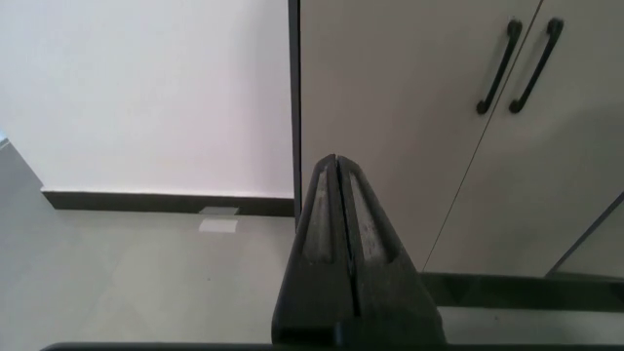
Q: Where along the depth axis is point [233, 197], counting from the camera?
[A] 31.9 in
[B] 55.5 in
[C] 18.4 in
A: C
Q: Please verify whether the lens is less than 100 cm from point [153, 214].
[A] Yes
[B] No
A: A
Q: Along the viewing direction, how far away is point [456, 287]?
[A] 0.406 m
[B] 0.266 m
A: A
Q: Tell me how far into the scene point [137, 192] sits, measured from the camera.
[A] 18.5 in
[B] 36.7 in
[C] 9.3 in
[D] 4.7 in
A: A
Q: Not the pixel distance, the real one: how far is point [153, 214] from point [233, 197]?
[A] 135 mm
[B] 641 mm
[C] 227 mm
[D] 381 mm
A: A
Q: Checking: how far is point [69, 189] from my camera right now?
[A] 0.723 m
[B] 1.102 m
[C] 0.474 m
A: C
